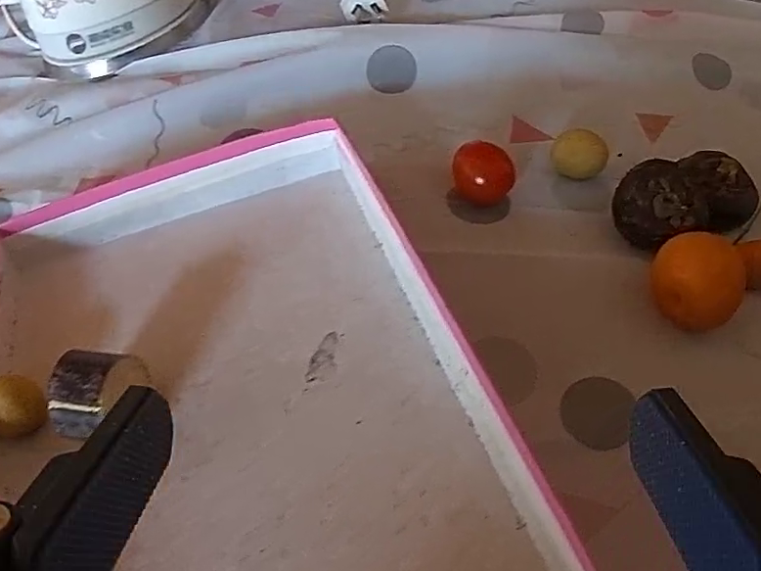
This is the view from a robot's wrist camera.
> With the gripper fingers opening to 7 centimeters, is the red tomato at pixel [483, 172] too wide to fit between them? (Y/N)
N.
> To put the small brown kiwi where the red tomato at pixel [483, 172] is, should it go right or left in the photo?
Right.
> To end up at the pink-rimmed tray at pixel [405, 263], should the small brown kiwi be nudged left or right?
Right.
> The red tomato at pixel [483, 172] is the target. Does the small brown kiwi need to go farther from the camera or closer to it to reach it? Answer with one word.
Farther.
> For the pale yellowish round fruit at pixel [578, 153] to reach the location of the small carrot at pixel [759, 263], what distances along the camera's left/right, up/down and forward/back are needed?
7.1 centimeters to the right / 5.2 centimeters down / 5.6 centimeters back.
